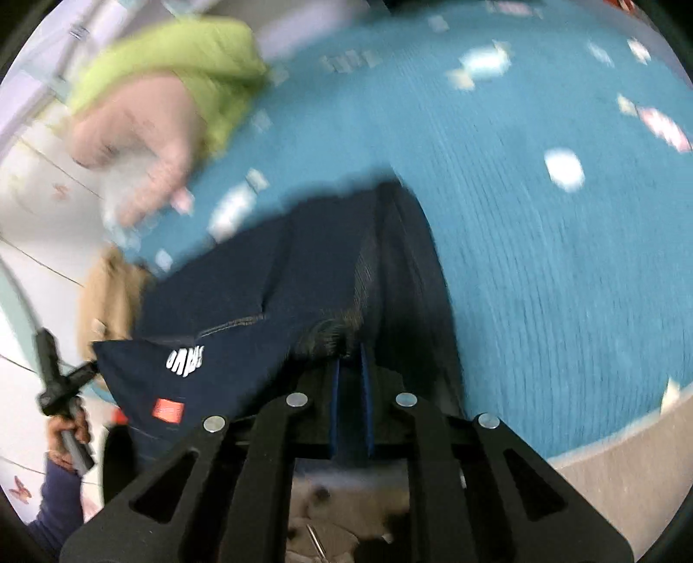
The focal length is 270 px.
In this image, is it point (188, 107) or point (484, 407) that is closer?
point (484, 407)

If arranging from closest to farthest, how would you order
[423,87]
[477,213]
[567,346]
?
1. [567,346]
2. [477,213]
3. [423,87]

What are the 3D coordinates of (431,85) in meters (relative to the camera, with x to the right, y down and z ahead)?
(0.127, -0.290, 0.300)

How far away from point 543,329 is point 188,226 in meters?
0.592

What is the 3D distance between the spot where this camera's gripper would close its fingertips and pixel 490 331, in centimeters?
11.6

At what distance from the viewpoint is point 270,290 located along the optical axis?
0.690 ft

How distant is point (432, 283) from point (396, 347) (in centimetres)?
5.4

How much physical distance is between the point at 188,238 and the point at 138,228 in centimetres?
45.1

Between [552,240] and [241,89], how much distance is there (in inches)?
30.21

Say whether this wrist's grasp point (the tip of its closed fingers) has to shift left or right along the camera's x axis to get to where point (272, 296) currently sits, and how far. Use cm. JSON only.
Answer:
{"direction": "left", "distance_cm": 6.0}

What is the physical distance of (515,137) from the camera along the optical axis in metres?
0.213

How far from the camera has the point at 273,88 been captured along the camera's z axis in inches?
22.41

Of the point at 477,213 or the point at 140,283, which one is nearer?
the point at 477,213

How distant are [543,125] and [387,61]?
336 millimetres

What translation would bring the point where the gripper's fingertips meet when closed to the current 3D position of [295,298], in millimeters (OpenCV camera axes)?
(-38, -24, 66)

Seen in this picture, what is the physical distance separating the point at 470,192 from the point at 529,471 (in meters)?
0.229

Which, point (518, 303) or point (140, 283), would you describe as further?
point (140, 283)

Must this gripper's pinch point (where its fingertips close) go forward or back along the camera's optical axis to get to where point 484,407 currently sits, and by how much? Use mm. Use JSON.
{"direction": "forward", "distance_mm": 30}

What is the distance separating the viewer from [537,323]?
16.0 centimetres

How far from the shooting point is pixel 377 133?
311mm

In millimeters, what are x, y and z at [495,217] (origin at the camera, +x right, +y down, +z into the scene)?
(129, -56, 199)

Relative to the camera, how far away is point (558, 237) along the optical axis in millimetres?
167

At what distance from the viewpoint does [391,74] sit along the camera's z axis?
0.354 m

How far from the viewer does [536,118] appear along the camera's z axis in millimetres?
207

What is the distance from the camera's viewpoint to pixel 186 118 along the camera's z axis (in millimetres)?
447

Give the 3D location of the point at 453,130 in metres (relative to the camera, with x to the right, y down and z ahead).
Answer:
(0.124, -0.175, 0.254)

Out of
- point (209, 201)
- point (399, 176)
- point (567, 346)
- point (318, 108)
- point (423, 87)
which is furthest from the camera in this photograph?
point (209, 201)
